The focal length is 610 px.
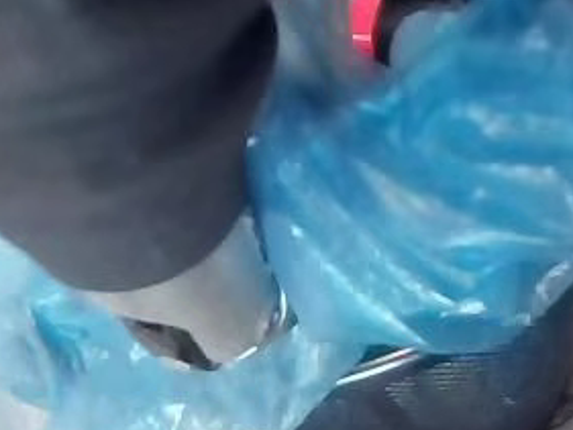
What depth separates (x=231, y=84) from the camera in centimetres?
6.4

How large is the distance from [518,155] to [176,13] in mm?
56

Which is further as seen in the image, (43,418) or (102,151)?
(43,418)

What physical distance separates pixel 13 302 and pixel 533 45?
11.4cm

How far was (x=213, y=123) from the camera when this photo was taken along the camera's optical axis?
0.222 feet

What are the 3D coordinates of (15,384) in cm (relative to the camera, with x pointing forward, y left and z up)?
(15.0, 6.1, -3.9)

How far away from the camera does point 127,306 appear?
3.93 inches

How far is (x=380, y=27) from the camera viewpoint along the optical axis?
0.305 ft

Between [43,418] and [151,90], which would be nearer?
[151,90]

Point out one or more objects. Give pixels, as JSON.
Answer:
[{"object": "gathered blue bag", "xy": [467, 178]}, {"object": "small black mesh bin", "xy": [449, 422]}]

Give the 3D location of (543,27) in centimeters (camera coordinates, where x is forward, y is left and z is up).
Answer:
(8.2, -3.6, 2.6)

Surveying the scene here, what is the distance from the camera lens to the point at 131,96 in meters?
0.058

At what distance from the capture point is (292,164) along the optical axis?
0.093 m

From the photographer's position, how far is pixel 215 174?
0.075 meters

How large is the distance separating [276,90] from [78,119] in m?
0.041

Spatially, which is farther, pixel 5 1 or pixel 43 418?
pixel 43 418

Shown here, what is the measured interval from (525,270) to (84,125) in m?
0.068

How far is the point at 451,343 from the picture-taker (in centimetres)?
10.0
